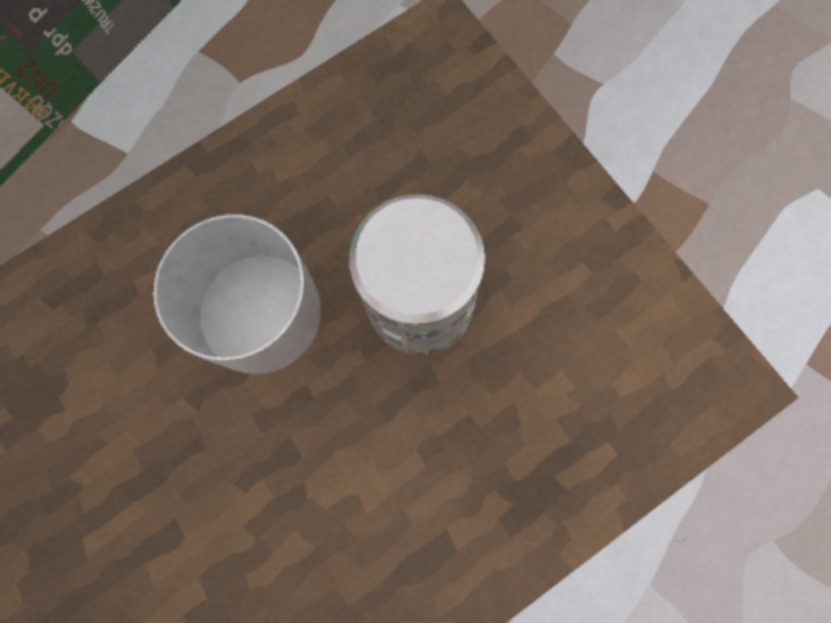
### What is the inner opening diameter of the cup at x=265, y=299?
9cm

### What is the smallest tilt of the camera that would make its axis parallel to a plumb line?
13 deg

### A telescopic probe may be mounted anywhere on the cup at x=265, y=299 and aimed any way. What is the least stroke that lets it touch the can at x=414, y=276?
3cm

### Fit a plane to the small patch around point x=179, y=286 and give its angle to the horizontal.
89 deg

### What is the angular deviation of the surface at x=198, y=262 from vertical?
1 deg

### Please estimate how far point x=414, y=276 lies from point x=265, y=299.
15cm

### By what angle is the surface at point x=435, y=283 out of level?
0 deg

